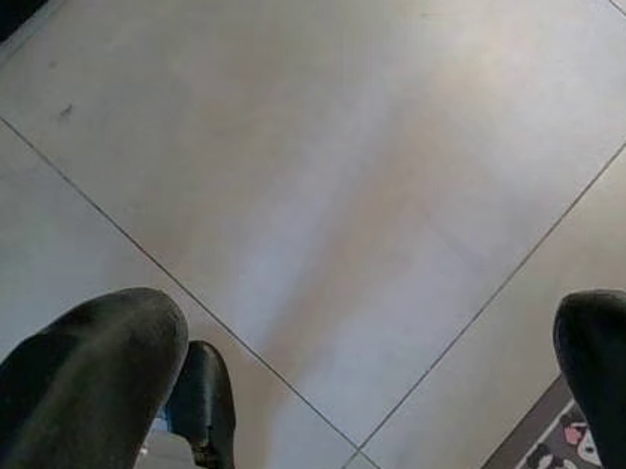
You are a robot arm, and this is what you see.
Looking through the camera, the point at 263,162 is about 0.659 metres away.
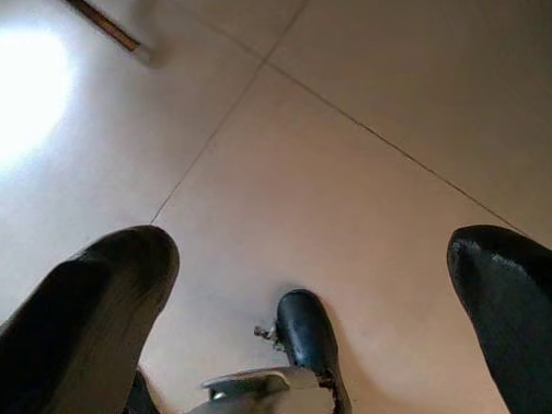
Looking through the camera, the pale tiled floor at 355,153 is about 0.554 metres away.
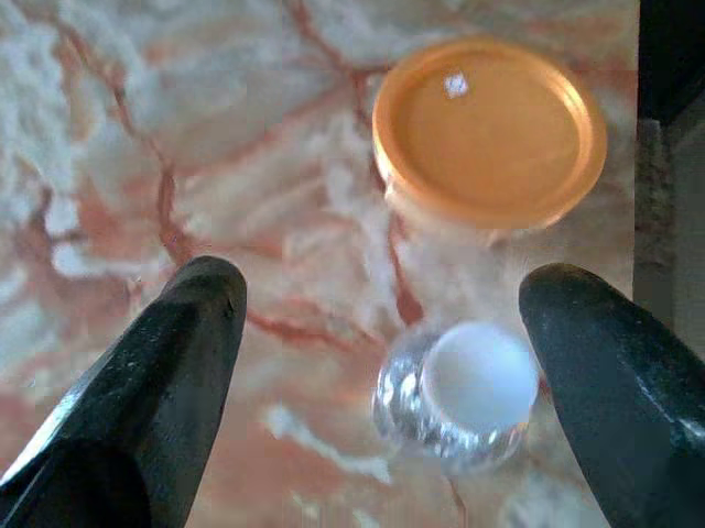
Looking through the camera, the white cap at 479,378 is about 0.125 metres away.
